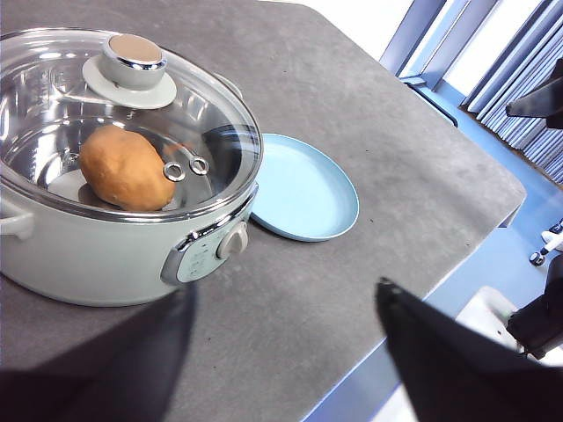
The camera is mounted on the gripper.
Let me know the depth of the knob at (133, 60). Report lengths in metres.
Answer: 0.293m
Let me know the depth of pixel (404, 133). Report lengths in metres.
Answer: 0.842m
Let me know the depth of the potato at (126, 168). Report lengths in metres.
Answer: 0.347m
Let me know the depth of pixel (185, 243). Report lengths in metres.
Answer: 0.304m
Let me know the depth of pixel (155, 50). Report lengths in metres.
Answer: 0.312m
